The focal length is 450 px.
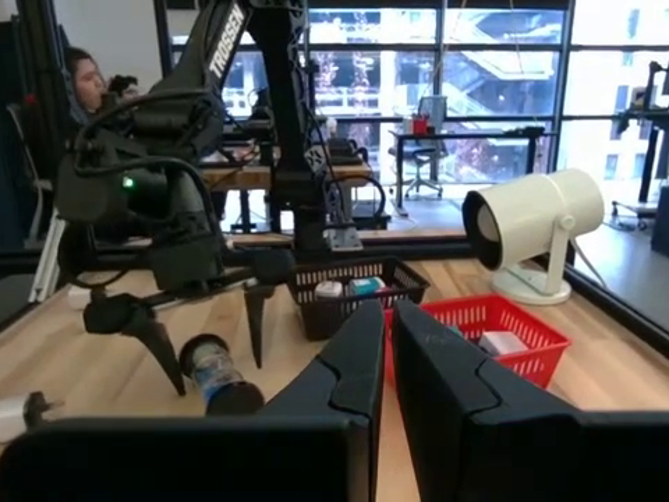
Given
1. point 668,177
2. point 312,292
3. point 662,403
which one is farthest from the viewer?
point 668,177

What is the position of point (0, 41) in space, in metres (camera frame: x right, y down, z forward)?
(-2.196, -1.382, 3.044)

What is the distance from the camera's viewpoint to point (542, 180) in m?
0.565

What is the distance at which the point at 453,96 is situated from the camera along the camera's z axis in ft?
13.186

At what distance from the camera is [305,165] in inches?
26.54

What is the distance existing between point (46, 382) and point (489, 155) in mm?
4143

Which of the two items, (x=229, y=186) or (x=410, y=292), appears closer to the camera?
(x=410, y=292)

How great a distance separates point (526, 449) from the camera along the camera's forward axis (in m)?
0.044

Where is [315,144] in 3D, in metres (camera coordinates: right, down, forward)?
(-0.028, -0.162, 0.692)

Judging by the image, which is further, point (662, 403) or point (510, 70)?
point (510, 70)

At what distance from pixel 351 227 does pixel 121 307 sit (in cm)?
44.5

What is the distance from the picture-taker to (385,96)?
13.141 feet

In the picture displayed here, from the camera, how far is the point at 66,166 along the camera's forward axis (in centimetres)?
36.3

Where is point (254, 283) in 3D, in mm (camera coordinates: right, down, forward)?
(-75, 31, 431)

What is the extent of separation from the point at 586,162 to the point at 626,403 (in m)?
4.444

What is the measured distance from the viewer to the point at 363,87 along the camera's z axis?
3975 millimetres

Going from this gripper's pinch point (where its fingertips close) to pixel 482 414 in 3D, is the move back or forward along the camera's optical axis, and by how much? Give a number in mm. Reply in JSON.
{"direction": "back", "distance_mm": 52}

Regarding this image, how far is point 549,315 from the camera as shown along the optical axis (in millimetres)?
544

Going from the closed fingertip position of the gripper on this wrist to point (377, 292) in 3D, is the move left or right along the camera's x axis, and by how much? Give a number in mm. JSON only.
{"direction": "right", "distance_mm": 37}

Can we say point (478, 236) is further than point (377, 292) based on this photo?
Yes

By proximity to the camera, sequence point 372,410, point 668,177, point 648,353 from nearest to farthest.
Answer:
1. point 372,410
2. point 648,353
3. point 668,177

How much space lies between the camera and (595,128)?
13.386 feet

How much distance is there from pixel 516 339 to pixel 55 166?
26.24 inches

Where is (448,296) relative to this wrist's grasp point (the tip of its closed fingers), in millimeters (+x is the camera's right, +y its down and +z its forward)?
(138, 43, 498)

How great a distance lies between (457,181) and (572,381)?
3912 mm

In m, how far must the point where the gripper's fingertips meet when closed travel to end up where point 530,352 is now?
0.310

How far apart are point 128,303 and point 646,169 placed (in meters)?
4.218
